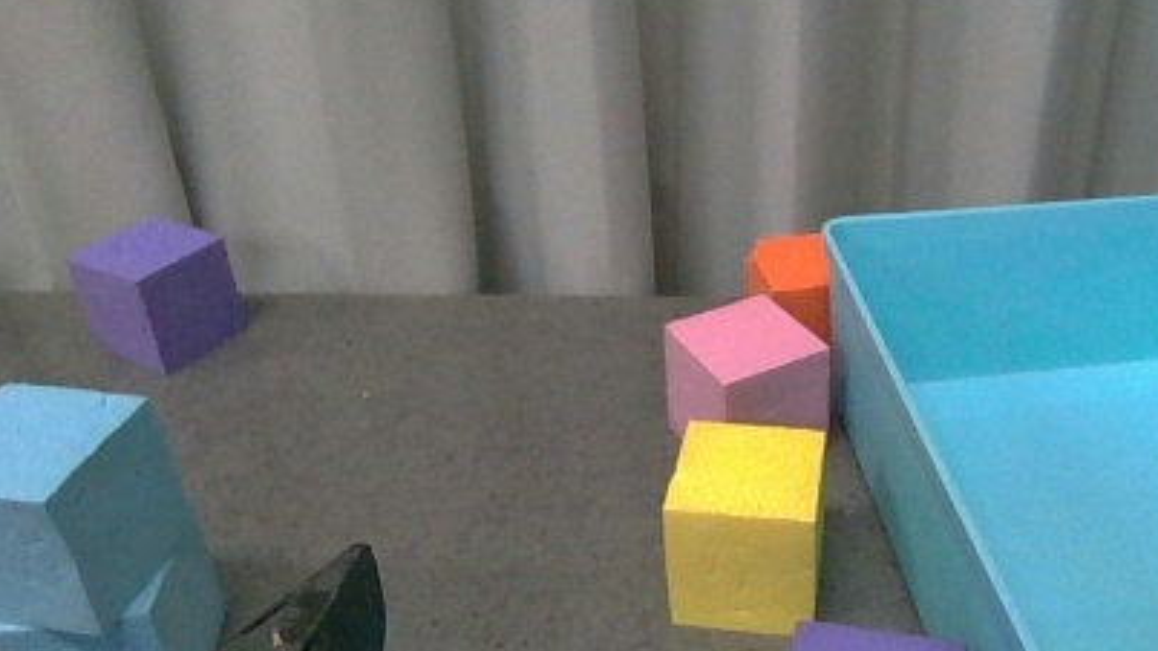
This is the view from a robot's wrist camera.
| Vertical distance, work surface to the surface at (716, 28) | 156 millimetres |
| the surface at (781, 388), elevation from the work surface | 49 millimetres |
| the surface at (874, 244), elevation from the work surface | 86 millimetres |
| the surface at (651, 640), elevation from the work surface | 0 millimetres |
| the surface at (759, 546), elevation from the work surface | 48 millimetres |
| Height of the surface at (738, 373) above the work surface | 62 millimetres |
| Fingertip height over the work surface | 277 millimetres |
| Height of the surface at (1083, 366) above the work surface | 0 millimetres |
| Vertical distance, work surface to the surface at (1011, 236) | 84 millimetres |
